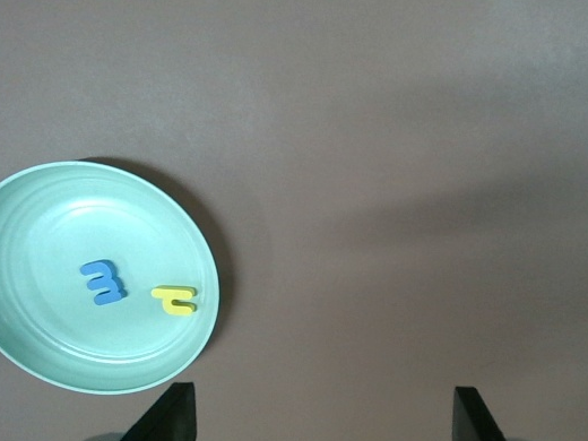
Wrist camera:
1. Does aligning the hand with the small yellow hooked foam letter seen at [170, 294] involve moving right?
nope
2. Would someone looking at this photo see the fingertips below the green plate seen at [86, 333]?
Yep.
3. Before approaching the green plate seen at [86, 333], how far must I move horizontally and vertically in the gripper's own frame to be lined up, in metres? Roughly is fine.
Move 0.22 metres to the left and 0.04 metres down.
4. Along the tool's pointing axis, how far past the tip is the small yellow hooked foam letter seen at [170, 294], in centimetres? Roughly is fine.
That'd be 20 centimetres.
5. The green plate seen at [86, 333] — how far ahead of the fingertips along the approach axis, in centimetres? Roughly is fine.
Something like 21 centimetres.
